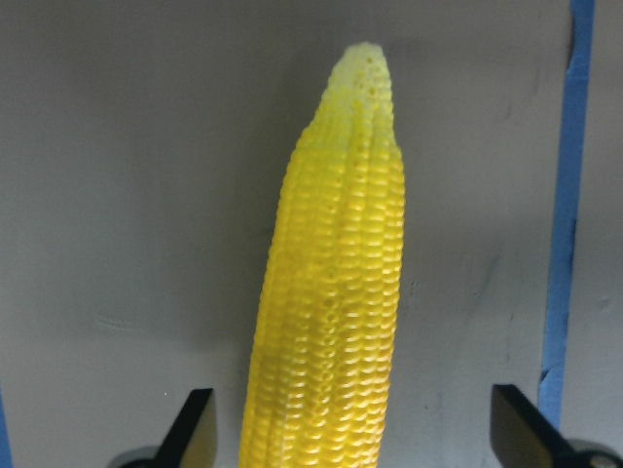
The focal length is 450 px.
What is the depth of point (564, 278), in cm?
18.6
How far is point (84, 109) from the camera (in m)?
0.165
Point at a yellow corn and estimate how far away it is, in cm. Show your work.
Position in the image: (321, 360)
Edge pixels: (269, 251), (400, 267)
Size in pixels = sqrt((400 - 269)**2 + (267 - 251)**2) = 132 px
Physical size ~ 4.4 cm
Depth = focal length * physical size / size in pixels = 450 * 4.4 / 132 = 15.0 cm
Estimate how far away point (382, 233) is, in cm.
14.4
